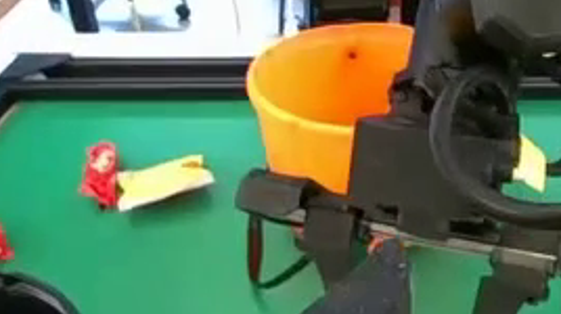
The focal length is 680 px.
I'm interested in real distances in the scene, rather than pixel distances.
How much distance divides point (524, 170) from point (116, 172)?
454 mm

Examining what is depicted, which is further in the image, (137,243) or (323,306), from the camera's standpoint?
(137,243)

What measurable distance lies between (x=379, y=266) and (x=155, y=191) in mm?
521

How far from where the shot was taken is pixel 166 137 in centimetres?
71.0

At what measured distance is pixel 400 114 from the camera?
30.2cm

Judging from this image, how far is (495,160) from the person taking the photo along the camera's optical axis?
24.0cm

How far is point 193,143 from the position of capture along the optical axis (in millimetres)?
694

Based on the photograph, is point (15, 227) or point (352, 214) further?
point (15, 227)

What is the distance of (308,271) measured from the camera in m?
0.53

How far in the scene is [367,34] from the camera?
0.58 meters

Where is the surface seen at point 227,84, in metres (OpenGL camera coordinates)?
(-0.055, 0.079, -0.764)

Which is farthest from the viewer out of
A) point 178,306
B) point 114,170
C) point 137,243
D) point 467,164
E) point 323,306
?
point 114,170

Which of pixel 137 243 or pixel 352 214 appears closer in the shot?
pixel 352 214

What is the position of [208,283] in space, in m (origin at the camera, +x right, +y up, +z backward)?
(-0.052, -0.096, -0.530)

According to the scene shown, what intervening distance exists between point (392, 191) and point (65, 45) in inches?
27.14

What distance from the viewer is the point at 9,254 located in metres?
0.58

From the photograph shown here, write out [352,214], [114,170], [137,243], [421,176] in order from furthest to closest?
[114,170] → [137,243] → [352,214] → [421,176]

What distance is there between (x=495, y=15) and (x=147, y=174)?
1.434ft

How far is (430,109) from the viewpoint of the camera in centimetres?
30.0

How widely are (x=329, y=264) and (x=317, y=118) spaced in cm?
29.6

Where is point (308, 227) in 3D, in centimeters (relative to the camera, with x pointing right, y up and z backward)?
(1.4, -3.2, -31.4)

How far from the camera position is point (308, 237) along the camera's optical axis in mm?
311

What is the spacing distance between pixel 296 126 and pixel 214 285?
0.15 m
